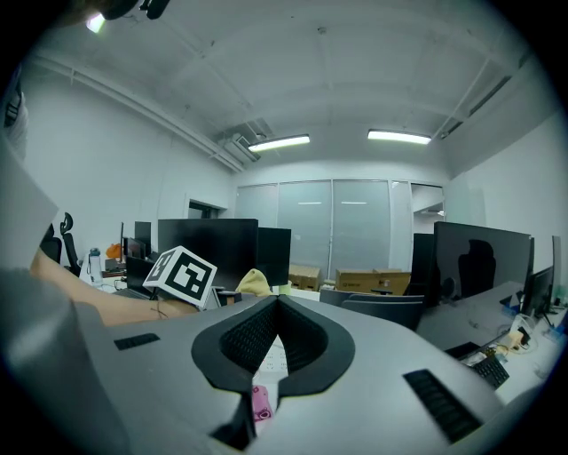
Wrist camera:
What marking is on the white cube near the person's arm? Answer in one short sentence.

It has a black-and-white square marker pattern printed on its faces.

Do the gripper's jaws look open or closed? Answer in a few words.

Open at the base, tips together

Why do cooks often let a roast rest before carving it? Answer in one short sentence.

Resting helps the meat hold on to its juices when it is cut.

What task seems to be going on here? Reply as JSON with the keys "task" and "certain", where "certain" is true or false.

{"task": "handling something small and pink at a desk with a gripper", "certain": false}

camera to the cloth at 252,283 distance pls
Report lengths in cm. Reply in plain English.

The distance from the camera to the cloth at 252,283 is 29 centimeters.

